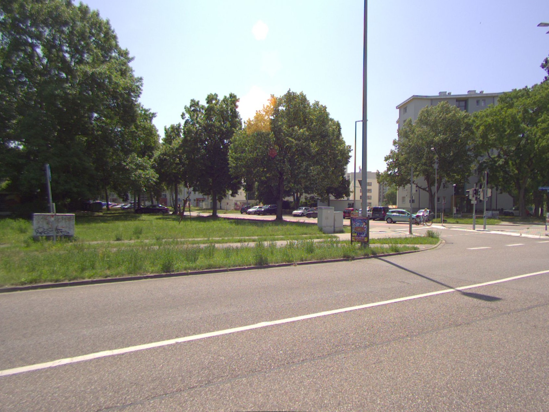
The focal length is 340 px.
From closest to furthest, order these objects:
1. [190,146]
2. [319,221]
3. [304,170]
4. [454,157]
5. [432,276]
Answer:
[432,276] < [319,221] < [304,170] < [190,146] < [454,157]

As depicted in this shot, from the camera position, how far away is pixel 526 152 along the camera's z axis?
47.4m

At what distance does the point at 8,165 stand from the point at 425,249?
31419mm

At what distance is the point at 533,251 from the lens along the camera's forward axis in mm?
11859

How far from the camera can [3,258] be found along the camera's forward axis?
846 cm

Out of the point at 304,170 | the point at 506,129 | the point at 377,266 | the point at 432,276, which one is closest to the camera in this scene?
the point at 432,276

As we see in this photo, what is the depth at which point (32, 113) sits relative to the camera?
90.5 feet

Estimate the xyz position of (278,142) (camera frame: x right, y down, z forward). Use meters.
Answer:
(0.37, -5.95, 33.22)

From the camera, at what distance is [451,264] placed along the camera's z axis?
30.4 feet

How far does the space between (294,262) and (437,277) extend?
3.66 meters

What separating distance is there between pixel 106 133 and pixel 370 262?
32228mm

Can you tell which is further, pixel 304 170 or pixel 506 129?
pixel 506 129

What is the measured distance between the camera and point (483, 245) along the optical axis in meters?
13.8

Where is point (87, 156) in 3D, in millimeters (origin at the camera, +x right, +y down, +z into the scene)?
(-18806, -4816, 33951)

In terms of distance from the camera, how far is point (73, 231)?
663 inches

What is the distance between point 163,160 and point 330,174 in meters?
19.9

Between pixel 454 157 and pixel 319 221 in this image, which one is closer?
pixel 319 221

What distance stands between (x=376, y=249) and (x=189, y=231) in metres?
9.91

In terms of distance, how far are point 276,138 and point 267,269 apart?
2148 centimetres

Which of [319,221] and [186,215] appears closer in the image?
[319,221]

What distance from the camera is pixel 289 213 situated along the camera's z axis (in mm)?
56624

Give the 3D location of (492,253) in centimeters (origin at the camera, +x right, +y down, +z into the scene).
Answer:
(723, 153, 1125)

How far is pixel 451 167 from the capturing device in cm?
5022
